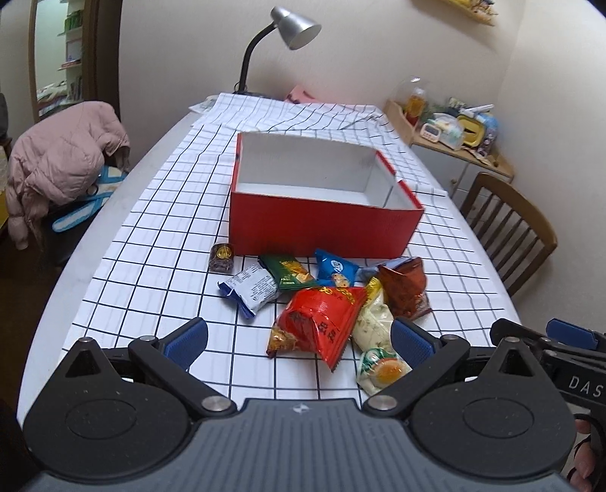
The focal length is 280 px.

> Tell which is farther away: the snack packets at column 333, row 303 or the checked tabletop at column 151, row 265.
checked tabletop
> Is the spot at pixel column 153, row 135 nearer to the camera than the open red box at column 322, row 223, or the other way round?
open red box at column 322, row 223
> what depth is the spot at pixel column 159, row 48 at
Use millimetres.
879
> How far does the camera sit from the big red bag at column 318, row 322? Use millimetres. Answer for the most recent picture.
264
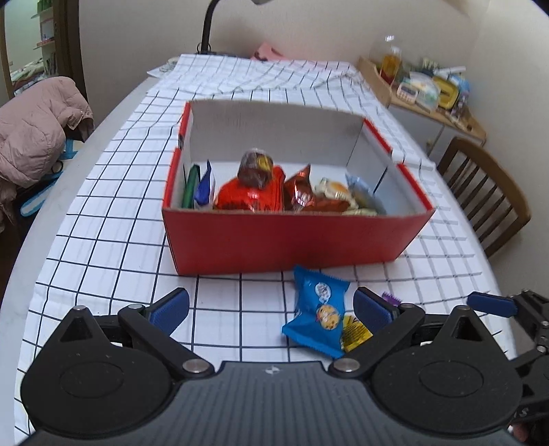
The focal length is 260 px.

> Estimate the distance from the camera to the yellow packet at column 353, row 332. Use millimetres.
230
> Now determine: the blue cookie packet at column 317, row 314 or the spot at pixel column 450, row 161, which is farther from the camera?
spot at pixel column 450, row 161
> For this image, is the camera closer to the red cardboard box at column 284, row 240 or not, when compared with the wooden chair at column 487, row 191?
yes
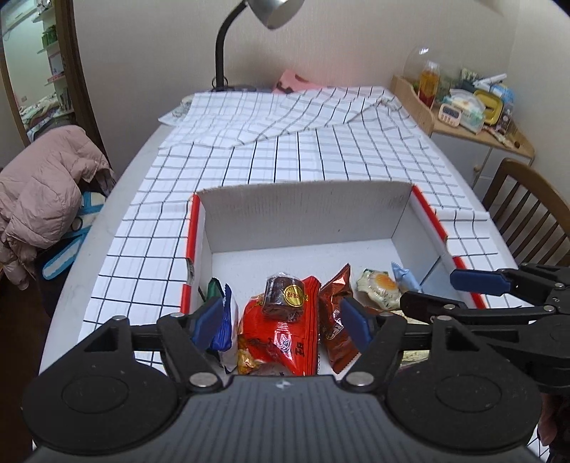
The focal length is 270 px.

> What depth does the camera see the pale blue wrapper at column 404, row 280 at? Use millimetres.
291
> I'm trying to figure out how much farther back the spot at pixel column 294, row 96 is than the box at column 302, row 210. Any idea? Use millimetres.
396
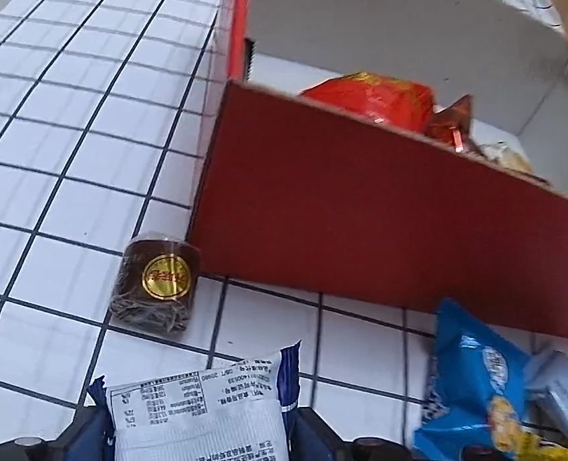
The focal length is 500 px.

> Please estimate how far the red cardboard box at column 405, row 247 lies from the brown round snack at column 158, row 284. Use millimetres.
103
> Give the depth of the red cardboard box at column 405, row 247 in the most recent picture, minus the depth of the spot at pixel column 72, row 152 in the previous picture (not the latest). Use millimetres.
-499
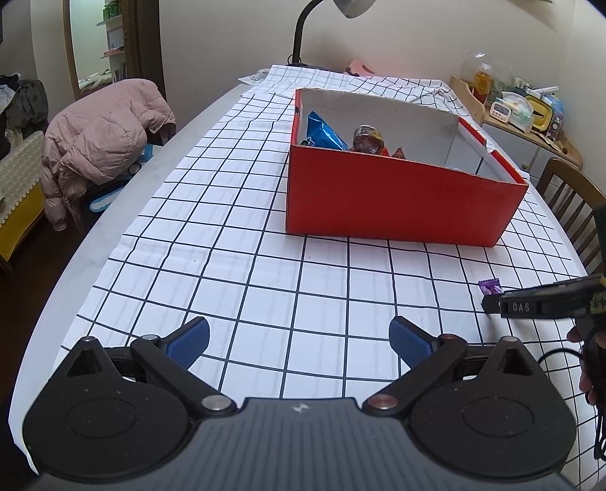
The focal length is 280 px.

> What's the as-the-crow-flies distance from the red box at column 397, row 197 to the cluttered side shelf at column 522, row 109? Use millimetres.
948
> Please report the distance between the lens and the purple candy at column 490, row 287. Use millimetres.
266
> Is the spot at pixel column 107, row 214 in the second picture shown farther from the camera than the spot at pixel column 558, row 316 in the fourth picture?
yes
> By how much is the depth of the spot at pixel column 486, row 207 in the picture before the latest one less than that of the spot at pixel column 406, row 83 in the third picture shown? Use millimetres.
557
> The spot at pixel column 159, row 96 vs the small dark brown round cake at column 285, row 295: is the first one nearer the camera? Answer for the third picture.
no
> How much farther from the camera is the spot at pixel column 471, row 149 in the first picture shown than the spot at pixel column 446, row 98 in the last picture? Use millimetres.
317
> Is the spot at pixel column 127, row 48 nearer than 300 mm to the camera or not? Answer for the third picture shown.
no
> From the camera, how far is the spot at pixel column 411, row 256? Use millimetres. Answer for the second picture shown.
338
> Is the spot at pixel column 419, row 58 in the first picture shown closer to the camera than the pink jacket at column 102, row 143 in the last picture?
no
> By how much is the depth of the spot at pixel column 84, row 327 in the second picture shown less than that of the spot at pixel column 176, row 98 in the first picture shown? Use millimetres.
985
